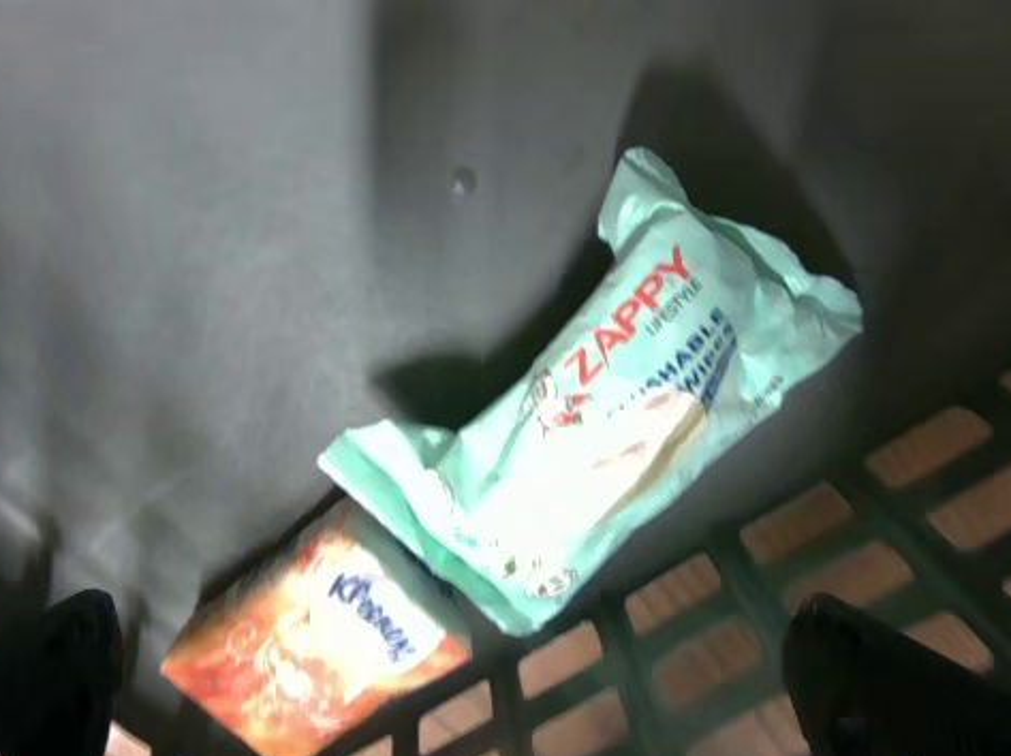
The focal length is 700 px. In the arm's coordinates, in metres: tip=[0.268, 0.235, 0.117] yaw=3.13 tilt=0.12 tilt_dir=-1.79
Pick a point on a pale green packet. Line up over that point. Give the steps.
Pale green packet: pixel (511, 498)
Spot straight below the gripper: (441, 427)
Gap right in the image: about 0.016 m
Gap up in the image: about -0.013 m
Image right, in the arm's axes = (cos(yaw), sin(yaw)) = (cos(3.13), sin(3.13)) = (-1.000, 0.012)
Image up, in the arm's axes = (-sin(yaw), cos(yaw)) = (-0.012, -1.000)
Move = gap right * image right + gap up * image up = 0.016 * (-1.000, 0.012) + (-0.013) * (-0.012, -1.000) = (-0.016, 0.013) m
New position = tip + move = (0.268, 0.235) + (-0.016, 0.013) = (0.252, 0.248) m
Distance to move = sqrt((-0.016)^2 + 0.013^2) = 0.021 m
Lined up to begin with (within 0.02 m)? 0.021 >= 0.02, so no
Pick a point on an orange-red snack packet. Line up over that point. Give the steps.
Orange-red snack packet: pixel (330, 633)
Spot straight below the gripper: (441, 427)
Gap right in the image: about -0.028 m
Gap up in the image: about -0.059 m
Image right, in the arm's axes = (cos(yaw), sin(yaw)) = (cos(3.13), sin(3.13)) = (-1.000, 0.012)
Image up, in the arm's axes = (-sin(yaw), cos(yaw)) = (-0.012, -1.000)
Move = gap right * image right + gap up * image up = -0.028 * (-1.000, 0.012) + (-0.059) * (-0.012, -1.000) = (0.029, 0.059) m
New position = tip + move = (0.268, 0.235) + (0.029, 0.059) = (0.297, 0.294) m
Distance to move = sqrt(0.029^2 + 0.059^2) = 0.066 m
Lined up to begin with (within 0.02 m)? 0.066 >= 0.02, so no
